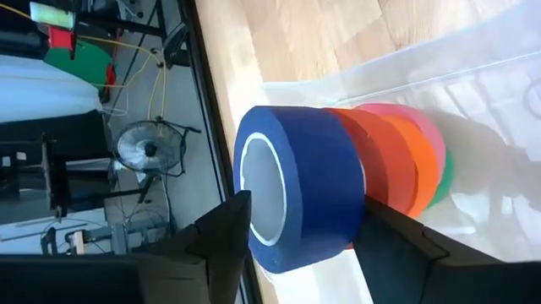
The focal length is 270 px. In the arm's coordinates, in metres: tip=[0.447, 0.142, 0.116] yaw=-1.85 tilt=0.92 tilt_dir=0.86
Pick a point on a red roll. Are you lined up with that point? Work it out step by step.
Red roll: pixel (390, 159)
Where the gripper would land if it went straight down: (298, 202)
Offset right in the picture ≈ 0.024 m
Offset up in the picture ≈ 0.017 m
Picture right, in the arm's axes = (cos(yaw), sin(yaw)) = (cos(-1.85), sin(-1.85)) = (-0.276, -0.961)
Picture up, in the arm's axes = (-sin(yaw), cos(yaw)) = (0.961, -0.276)
Move = offset right · picture right + offset up · picture up = 0.024 · (-0.276, -0.961) + 0.017 · (0.961, -0.276) = (0.010, -0.028) m
Target = tip + move = (0.447, 0.142) + (0.010, -0.028) = (0.457, 0.114) m
Distance to move = √(0.010² + (-0.028)²) = 0.030 m
Lined up (within 0.02 m)? 0.030 ≥ 0.02, so no
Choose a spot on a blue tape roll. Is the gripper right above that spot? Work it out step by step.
Blue tape roll: pixel (295, 194)
Where the gripper would land if it went straight down: (298, 202)
Offset right in the picture ≈ 0.019 m
Offset up in the picture ≈ 0.007 m
Picture right, in the arm's axes = (cos(yaw), sin(yaw)) = (cos(-1.85), sin(-1.85)) = (-0.276, -0.961)
Picture up, in the arm's axes = (-sin(yaw), cos(yaw)) = (0.961, -0.276)
Move = offset right · picture right + offset up · picture up = 0.019 · (-0.276, -0.961) + 0.007 · (0.961, -0.276) = (0.001, -0.020) m
Target = tip + move = (0.447, 0.142) + (0.001, -0.020) = (0.448, 0.122) m
Distance to move = √(0.001² + (-0.020)²) = 0.02002 m
Lined up (within 0.02 m)? 0.02002 ≥ 0.02, so no
